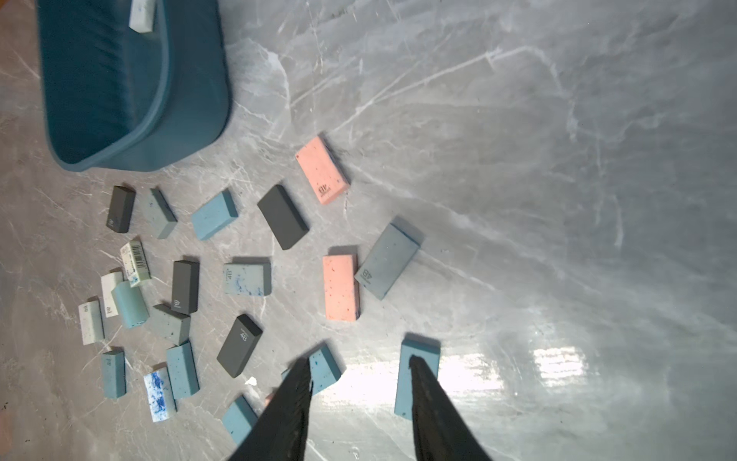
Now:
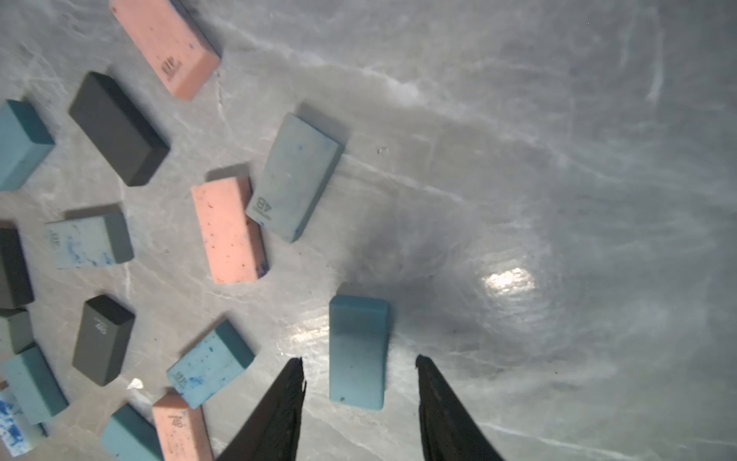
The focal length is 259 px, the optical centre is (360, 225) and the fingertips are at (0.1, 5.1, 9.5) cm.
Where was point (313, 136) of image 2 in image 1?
[404, 239]
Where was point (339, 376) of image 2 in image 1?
[402, 398]
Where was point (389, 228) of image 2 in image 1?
[445, 299]
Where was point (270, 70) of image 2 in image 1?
[378, 195]
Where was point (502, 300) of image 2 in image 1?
[522, 361]
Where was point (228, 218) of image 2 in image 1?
[343, 278]
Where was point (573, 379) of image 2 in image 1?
[574, 429]
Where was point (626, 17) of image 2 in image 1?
[598, 198]
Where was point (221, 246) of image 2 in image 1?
[336, 295]
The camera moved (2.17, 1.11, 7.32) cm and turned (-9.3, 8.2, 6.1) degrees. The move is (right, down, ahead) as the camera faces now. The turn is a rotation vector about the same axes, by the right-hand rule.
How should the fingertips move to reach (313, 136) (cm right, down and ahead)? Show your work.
In image 1: (404, 239)
Lens distortion: small, but non-square pixels can throw off triangulation
Depth ≈ 10.2 cm
Right of the camera ≈ -1.8 cm
Down from the camera ≈ -3.3 cm
Offset = (right, down, depth) - fingertips = (-1.8, -3.3, 10.2) - (0.1, 5.1, 9.5) = (-1.9, -8.4, 0.7) cm
Between the fingers? no
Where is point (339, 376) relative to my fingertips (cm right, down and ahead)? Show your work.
In image 1: (402, 398)
Lens distortion: small, but non-square pixels can throw off triangulation
Depth ≈ 11.6 cm
Right of the camera ≈ -0.9 cm
Down from the camera ≈ 6.3 cm
Offset = (right, down, depth) - fingertips = (-0.9, 6.3, 11.6) - (0.1, 5.1, 9.5) = (-1.0, 1.2, 2.1) cm
Between the fingers? no
